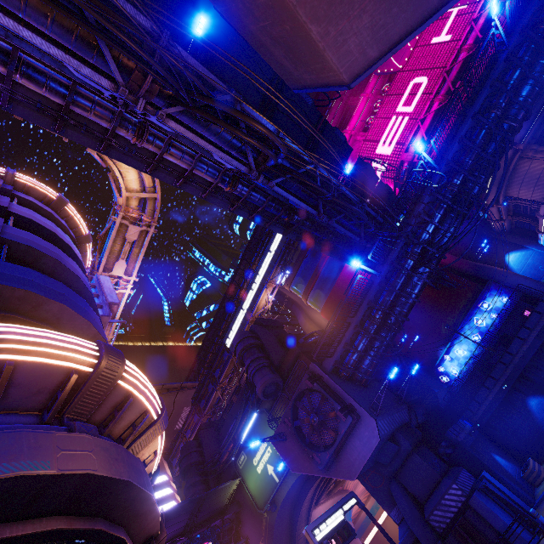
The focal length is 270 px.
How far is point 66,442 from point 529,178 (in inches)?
1381

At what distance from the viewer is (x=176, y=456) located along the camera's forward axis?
200 ft

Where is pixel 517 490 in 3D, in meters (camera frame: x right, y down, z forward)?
(15.16, 13.48, 16.81)

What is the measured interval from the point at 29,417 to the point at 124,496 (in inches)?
77.7

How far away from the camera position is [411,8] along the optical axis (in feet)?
22.3

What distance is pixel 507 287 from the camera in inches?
1131

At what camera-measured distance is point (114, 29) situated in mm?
5656

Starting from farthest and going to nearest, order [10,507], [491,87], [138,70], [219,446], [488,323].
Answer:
[219,446]
[488,323]
[491,87]
[138,70]
[10,507]

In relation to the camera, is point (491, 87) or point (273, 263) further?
point (273, 263)

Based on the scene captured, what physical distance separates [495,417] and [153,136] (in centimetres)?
3175

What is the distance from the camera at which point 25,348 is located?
14.0 ft

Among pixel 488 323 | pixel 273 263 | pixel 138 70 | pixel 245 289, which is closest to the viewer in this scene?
pixel 138 70

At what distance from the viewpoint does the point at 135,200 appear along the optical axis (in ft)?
60.2

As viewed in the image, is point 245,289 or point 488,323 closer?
point 488,323

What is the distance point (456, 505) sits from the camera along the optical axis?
15133mm

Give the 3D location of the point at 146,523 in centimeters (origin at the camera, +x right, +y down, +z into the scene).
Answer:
(-232, 466, 504)

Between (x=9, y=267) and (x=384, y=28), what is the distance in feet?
37.6

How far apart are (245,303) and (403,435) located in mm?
39970

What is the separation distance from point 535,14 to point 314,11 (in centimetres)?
1958

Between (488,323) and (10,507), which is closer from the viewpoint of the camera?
(10,507)

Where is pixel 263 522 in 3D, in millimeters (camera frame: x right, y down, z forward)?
(-854, 23943, 26016)

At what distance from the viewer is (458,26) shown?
29188 millimetres

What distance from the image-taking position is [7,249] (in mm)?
8148
